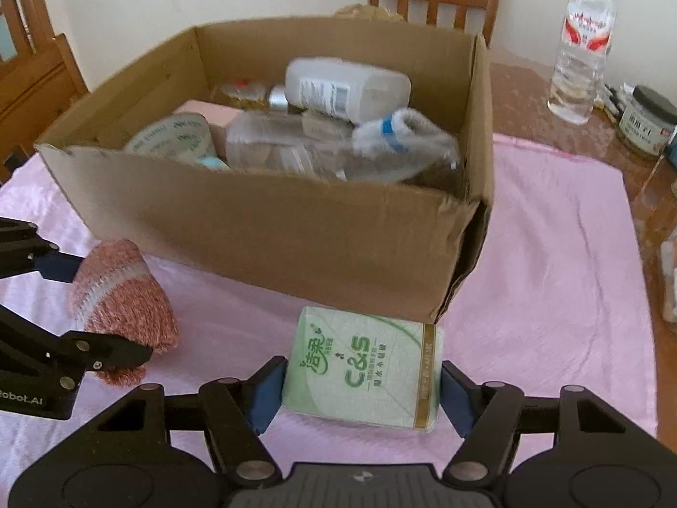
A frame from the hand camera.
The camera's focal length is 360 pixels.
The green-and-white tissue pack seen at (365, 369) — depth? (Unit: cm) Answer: Approximately 12.2 cm.
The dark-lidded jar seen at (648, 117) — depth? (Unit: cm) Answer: Approximately 29.0 cm.
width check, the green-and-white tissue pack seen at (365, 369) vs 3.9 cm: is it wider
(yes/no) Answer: yes
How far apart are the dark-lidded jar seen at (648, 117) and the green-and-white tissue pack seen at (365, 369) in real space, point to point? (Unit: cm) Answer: 44.0 cm
